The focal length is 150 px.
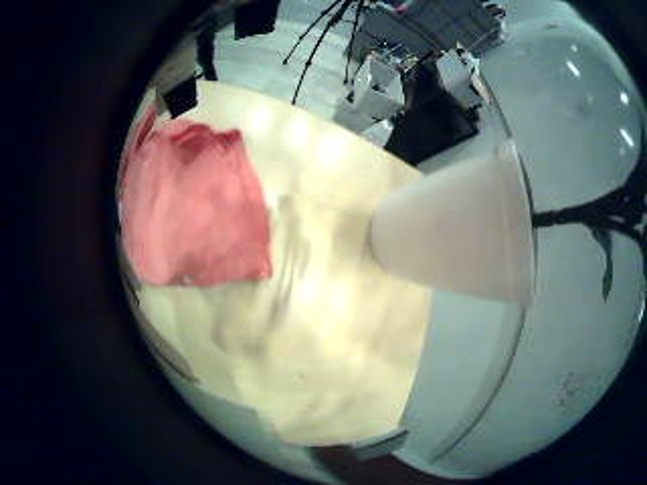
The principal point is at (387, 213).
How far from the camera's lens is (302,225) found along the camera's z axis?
0.597ft

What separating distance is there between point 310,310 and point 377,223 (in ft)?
0.508

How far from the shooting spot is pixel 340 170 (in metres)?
0.224

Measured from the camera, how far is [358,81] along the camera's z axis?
2.704ft

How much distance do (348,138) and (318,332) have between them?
12.06 inches

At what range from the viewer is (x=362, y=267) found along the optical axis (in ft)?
0.731

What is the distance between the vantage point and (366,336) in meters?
0.205

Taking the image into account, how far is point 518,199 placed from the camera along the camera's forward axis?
0.260 ft

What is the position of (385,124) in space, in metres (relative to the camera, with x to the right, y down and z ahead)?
(-0.017, -0.485, 0.750)

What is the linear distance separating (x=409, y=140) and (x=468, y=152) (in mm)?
405

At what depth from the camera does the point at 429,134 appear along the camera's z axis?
916 mm

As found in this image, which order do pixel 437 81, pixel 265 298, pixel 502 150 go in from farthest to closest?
1. pixel 437 81
2. pixel 265 298
3. pixel 502 150

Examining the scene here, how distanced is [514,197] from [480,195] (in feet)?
0.087

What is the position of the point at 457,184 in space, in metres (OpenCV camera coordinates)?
(0.062, -0.026, 0.126)

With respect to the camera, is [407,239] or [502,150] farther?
[407,239]

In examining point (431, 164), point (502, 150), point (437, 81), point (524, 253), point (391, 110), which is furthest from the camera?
point (431, 164)

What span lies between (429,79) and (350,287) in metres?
1.157

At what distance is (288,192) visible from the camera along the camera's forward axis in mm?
176

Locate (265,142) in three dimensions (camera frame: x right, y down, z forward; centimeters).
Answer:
(-17.0, -9.8, 16.0)

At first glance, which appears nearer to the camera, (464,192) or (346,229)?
(464,192)

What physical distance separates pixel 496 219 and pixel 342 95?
4.780ft

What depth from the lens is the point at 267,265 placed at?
143 millimetres

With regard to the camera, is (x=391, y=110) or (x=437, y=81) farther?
(x=391, y=110)
